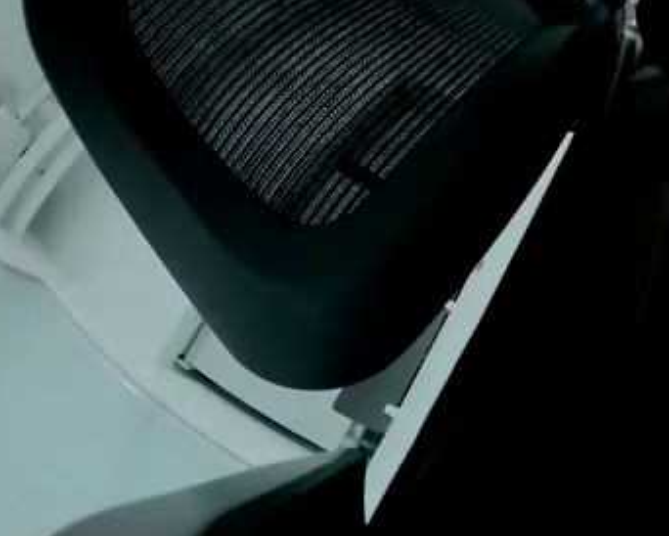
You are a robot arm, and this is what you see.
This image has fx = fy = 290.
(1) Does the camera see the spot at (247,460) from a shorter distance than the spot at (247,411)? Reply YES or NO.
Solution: YES
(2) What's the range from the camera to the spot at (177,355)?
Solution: roughly 1.45 m
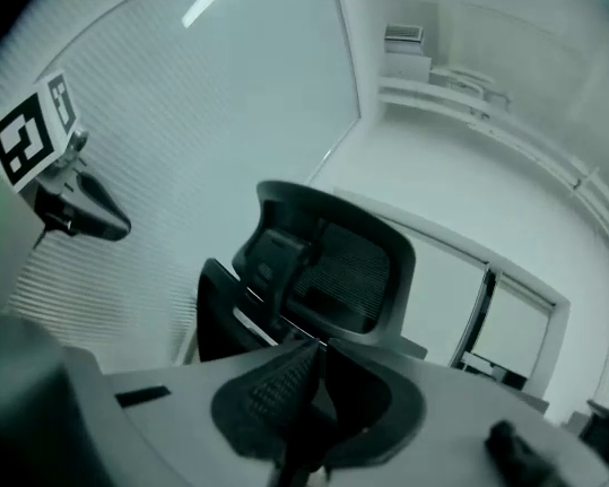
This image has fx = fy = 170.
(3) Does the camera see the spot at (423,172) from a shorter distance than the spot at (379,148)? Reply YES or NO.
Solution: YES
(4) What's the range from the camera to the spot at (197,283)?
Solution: roughly 0.72 m
